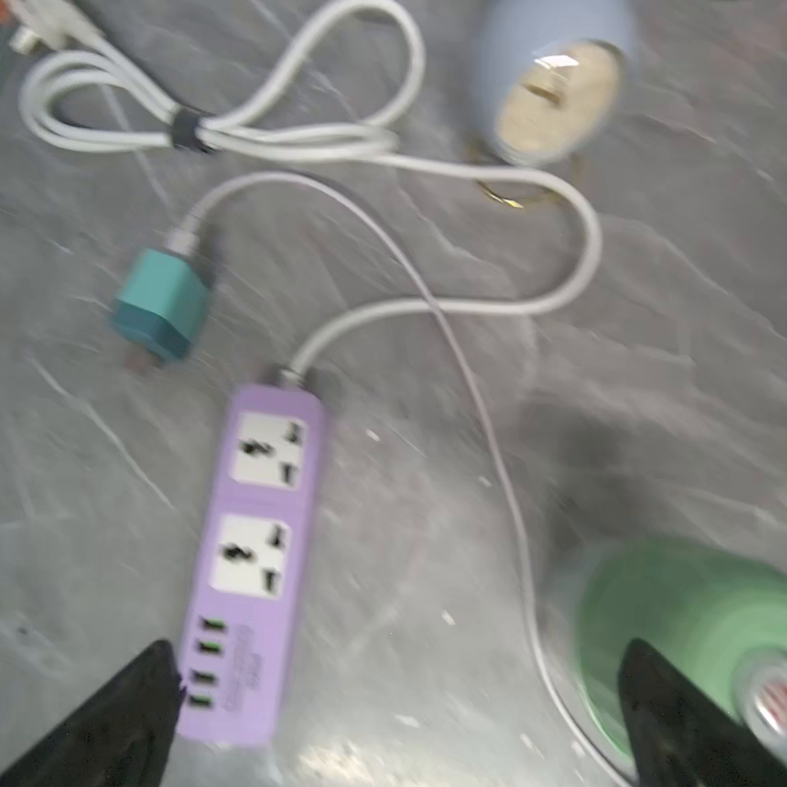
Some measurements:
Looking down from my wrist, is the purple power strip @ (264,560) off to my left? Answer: Yep.
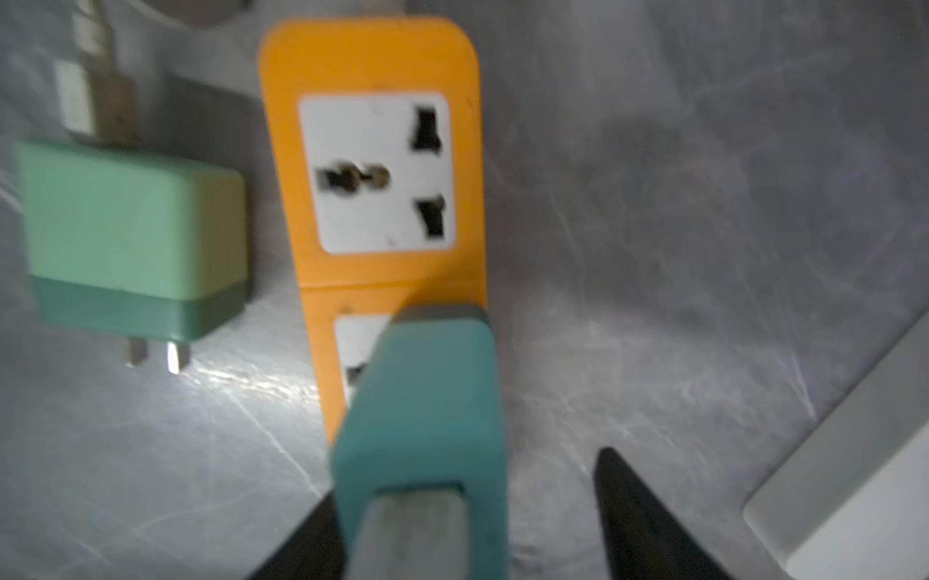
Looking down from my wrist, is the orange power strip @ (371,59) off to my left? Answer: Yep.
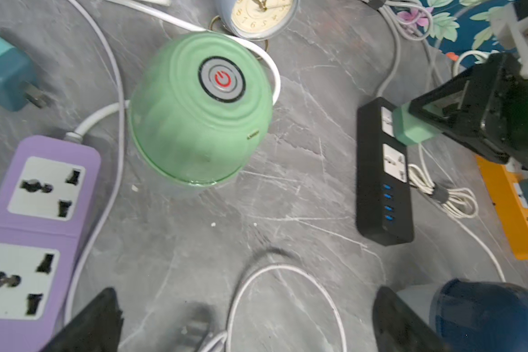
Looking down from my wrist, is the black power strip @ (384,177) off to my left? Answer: Nope.
